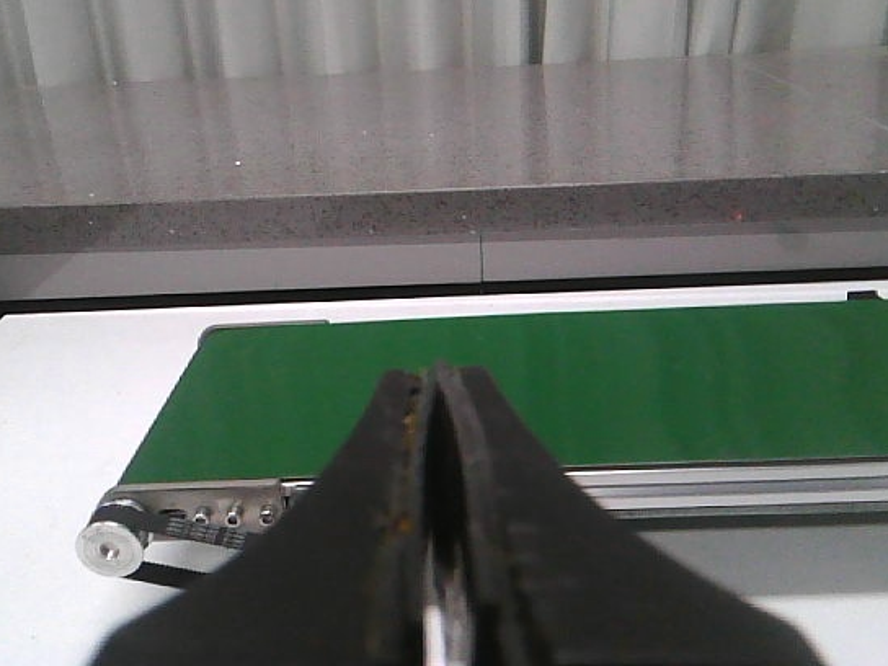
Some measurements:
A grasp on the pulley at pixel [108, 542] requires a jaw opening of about three centimetres.
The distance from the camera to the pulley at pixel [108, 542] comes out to thirty-three centimetres.
